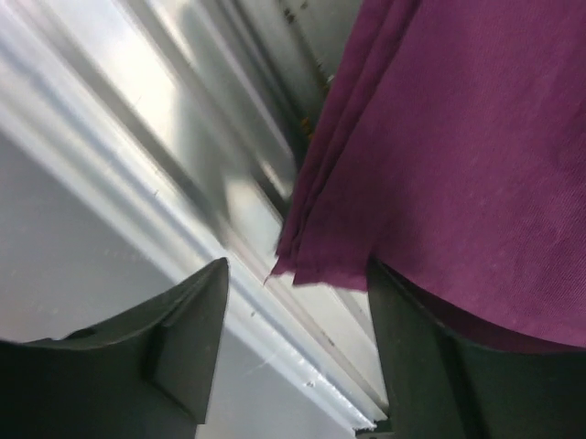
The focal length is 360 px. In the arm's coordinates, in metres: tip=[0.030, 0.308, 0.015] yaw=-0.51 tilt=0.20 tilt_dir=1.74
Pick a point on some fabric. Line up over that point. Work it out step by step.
Fabric: at (444, 169)
Spot straight below the gripper: (297, 268)
Offset right in the picture ≈ 0.049 m
Offset up in the picture ≈ 0.048 m
Picture right, in the arm's axes = (cos(yaw), sin(yaw)) = (cos(-0.51), sin(-0.51)) = (0.873, -0.488)
Picture up, in the arm's axes = (-sin(yaw), cos(yaw)) = (0.488, 0.873)
Move = offset right × picture right + offset up × picture up = 0.049 × (0.873, -0.488) + 0.048 × (0.488, 0.873) = (0.066, 0.018) m
Goal = tip + move = (0.030, 0.308) + (0.066, 0.018) = (0.096, 0.326) m
Distance to move = √(0.066² + 0.018²) = 0.068 m
Lined up to begin with (within 0.02 m)? 0.068 ≥ 0.02, so no
